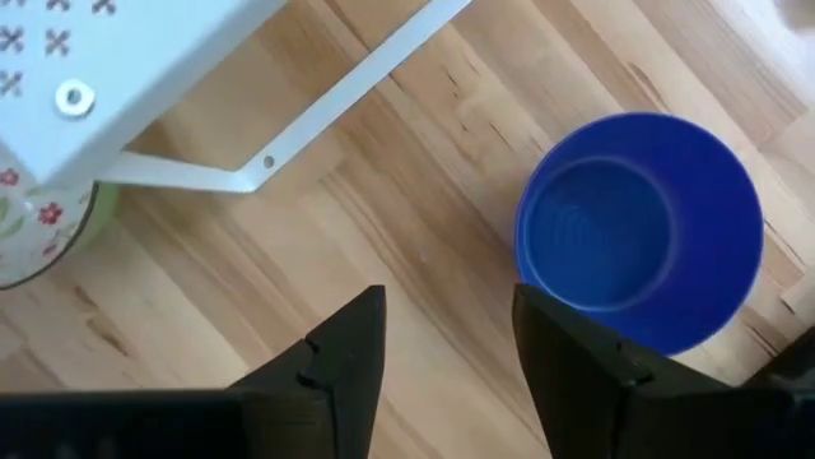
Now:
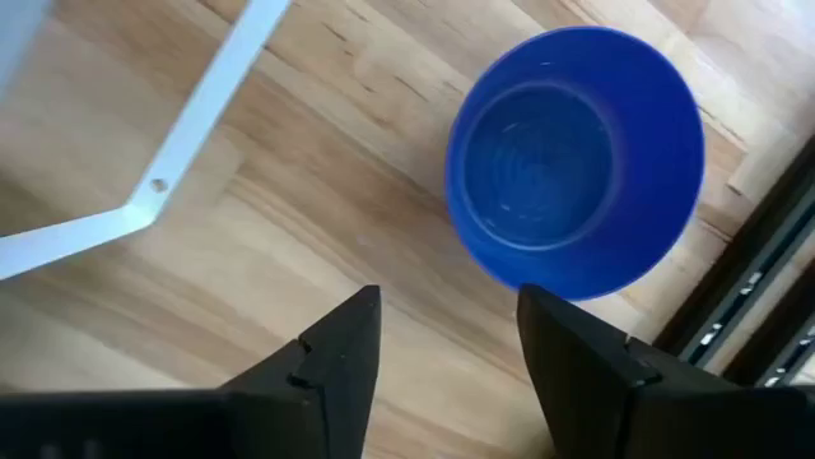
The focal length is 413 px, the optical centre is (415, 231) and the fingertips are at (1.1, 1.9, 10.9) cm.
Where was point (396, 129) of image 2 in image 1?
[479, 167]
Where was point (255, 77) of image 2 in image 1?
[375, 97]
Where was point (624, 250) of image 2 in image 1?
[669, 326]
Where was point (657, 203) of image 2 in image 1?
[707, 291]
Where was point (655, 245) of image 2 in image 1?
[700, 325]
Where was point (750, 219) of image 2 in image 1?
[799, 341]
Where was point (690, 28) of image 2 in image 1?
[762, 145]
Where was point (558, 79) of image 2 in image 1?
[630, 159]
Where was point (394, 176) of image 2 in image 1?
[465, 205]
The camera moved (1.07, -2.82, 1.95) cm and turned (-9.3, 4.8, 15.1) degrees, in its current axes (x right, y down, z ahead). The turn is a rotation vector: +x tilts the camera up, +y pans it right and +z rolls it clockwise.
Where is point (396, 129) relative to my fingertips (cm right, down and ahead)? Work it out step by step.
Match in image 1: (479, 167)
Lens distortion: small
Without the rotation = (479, 167) rotated by (9.3, -4.8, -15.1) degrees = (418, 87)
Shift in y = 87 - 129 = -42 px
Pixels from centre = 87 - 231 = -144 px
Depth = (focal length * move down - pixels from centre * move ahead) / shift = (413 * (-2.82) - (-144) * 1.95) / (-42) = (-1164.66 - (-280.8)) / (-42) = -883.86 / (-42) = 21.0 cm
Right of the camera = (x - centre x) * depth / focal length = (396 - 415) * 21.0 / 413 = -1.0 cm
Down from the camera = (y - centre y) * depth / focal length = (129 - 231) * 21.0 / 413 = -5.2 cm
Offset = (right, down, depth) - fingertips = (-1.0, -5.2, 21.0) - (1.1, 1.9, 10.9) = (-2.1, -7.1, 10.1) cm
Between the fingers? no
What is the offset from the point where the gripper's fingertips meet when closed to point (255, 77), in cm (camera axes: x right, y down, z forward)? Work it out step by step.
Match in image 1: (375, 97)
Lens distortion: small
Without the rotation = (375, 97) rotated by (9.3, -4.8, -15.1) degrees = (290, 38)
Shift in y = 38 - 77 = -39 px
Pixels from centre = 38 - 231 = -193 px
Depth = (focal length * move down - pixels from centre * move ahead) / shift = (413 * (-2.82) - (-193) * 1.95) / (-39) = (-1164.66 - (-376.35)) / (-39) = -788.31 / (-39) = 20.2 cm
Right of the camera = (x - centre x) * depth / focal length = (255 - 415) * 20.2 / 413 = -7.8 cm
Down from the camera = (y - centre y) * depth / focal length = (77 - 231) * 20.2 / 413 = -7.5 cm
Offset = (right, down, depth) - fingertips = (-7.8, -7.5, 20.2) - (1.1, 1.9, 10.9) = (-8.9, -9.4, 9.3) cm
Between the fingers? no
